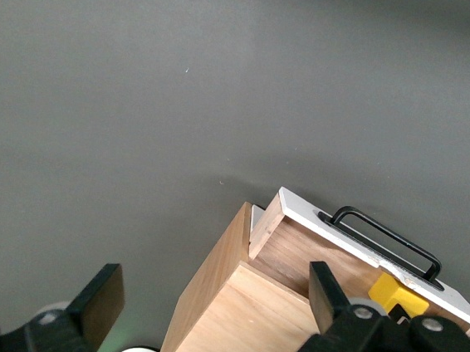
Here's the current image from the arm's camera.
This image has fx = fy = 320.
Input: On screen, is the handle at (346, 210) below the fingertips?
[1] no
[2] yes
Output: 1
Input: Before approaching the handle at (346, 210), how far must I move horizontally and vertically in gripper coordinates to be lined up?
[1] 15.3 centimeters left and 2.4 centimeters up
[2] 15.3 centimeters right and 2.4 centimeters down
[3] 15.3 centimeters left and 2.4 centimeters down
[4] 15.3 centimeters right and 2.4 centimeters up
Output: 2
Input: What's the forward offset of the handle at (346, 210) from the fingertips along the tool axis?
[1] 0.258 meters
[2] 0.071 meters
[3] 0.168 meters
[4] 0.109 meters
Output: 1
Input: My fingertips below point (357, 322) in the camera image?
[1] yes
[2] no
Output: 2
